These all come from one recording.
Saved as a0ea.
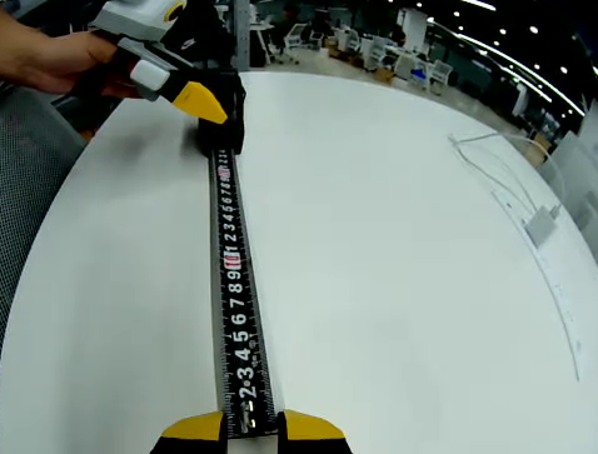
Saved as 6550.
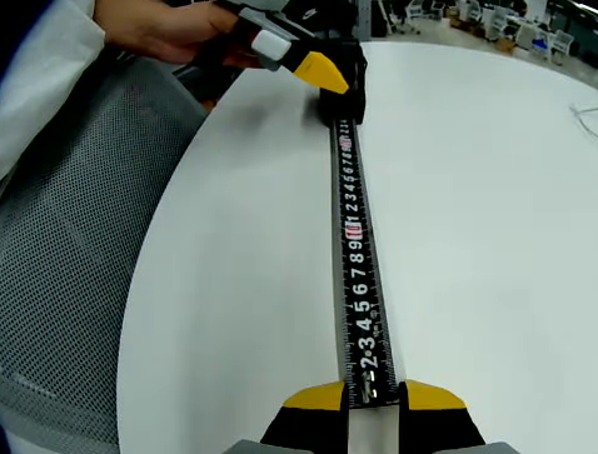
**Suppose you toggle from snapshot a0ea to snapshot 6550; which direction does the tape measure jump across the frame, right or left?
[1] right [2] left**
1

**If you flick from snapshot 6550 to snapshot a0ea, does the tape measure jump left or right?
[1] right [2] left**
2

